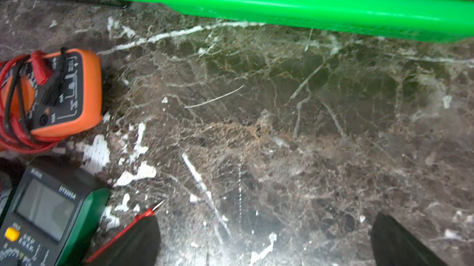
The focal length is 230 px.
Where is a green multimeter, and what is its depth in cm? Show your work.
Pixel: (50, 223)
Opposite edges: (2, 223), (82, 256)
Apparent size = sqrt((82 - 2)**2 + (256 - 223)**2) = 87 px
Actual size ~ 8.4 cm
Distance from the camera = focal length * actual size / apparent size = 230 * 8.4 / 87 = 22.2 cm
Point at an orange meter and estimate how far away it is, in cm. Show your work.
Pixel: (52, 103)
Opposite edges: (19, 56), (24, 152)
Apparent size = sqrt((24 - 19)**2 + (152 - 56)**2) = 96 px
Actual size ~ 9.0 cm
Distance from the camera = focal length * actual size / apparent size = 230 * 9.0 / 96 = 21.6 cm
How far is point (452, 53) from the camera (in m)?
0.201
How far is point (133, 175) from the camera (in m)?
0.236
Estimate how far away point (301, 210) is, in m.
0.202
